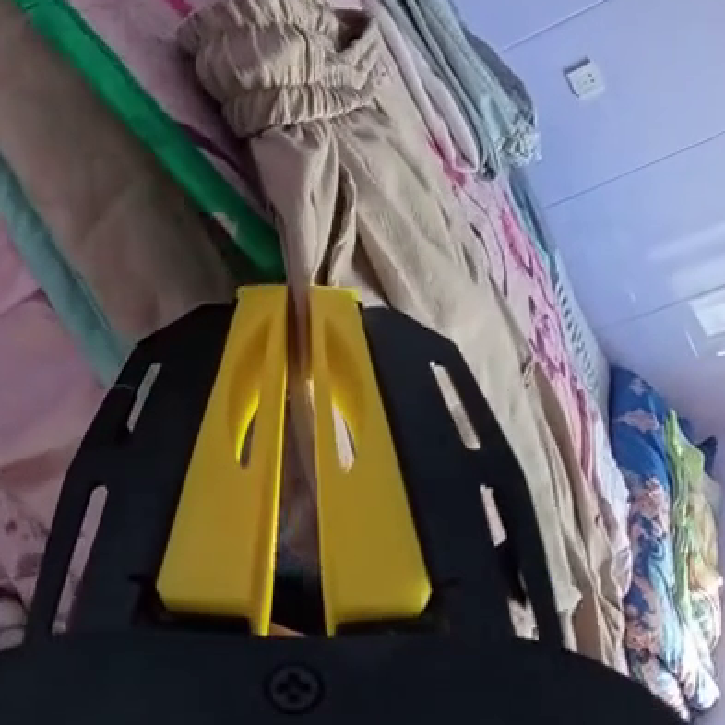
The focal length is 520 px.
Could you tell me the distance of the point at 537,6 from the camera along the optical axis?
4.984 feet

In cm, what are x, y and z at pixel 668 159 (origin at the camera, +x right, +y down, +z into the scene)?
(118.5, -72.2, 169.4)

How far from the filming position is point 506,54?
1645mm

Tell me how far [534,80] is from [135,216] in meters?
1.896

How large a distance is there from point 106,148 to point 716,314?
2411 mm

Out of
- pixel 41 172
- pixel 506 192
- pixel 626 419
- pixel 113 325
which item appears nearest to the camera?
pixel 41 172

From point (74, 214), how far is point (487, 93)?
2.267 feet

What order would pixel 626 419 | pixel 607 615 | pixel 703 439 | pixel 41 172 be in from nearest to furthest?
pixel 41 172
pixel 607 615
pixel 626 419
pixel 703 439

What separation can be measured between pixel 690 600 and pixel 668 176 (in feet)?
4.850

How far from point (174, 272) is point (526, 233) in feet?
4.174

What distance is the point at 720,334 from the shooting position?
200.6 centimetres

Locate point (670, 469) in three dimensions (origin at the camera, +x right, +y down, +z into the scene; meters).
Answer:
(1.116, 0.412, 1.713)

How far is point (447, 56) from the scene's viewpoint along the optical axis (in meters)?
0.673

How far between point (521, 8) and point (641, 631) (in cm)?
199.1

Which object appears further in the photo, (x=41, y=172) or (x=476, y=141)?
(x=476, y=141)

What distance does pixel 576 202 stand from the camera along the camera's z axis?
1886 mm

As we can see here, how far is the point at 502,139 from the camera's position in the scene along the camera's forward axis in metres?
0.801

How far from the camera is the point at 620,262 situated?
1969 mm

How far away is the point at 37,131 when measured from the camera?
0.627 ft

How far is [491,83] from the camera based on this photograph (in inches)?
27.94

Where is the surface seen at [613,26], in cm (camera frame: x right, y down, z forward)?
(93.2, -114.5, 148.5)

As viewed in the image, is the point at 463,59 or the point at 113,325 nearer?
the point at 113,325

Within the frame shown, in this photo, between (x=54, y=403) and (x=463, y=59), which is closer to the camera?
(x=54, y=403)
